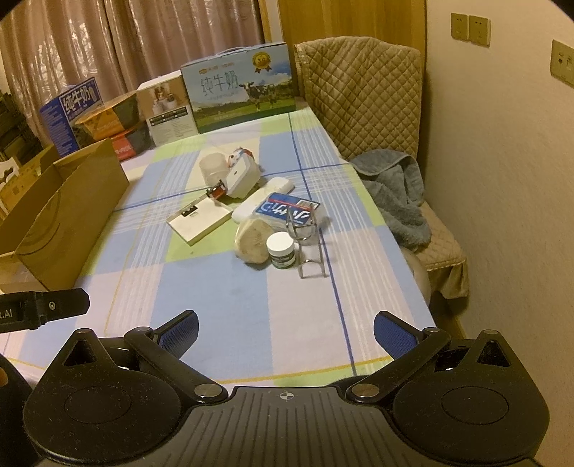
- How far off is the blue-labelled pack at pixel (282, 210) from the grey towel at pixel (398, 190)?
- Around 56.0 centimeters
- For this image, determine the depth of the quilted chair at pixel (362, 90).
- Around 71.2 centimeters
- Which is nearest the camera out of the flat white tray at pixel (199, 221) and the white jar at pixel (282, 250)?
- The white jar
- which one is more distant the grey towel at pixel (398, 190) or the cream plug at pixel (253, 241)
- The grey towel
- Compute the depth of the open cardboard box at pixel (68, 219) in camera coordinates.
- Around 33.9 centimeters
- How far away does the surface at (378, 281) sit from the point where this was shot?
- Around 28.8 centimeters
